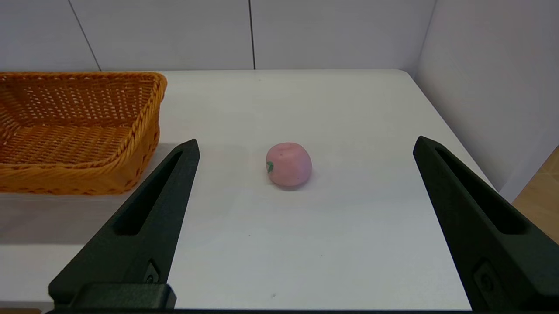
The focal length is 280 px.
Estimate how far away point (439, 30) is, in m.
0.582
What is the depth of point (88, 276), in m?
0.064
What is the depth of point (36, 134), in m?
0.476
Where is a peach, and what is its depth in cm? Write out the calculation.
Pixel: (289, 164)
Edge pixels: (266, 166), (312, 166)
Size in pixels = 312 - 266 = 46 px
Actual size ≈ 6.2 cm
Depth = focal length · actual size / size in pixels = 280 · 6.2 / 46 = 37.7 cm
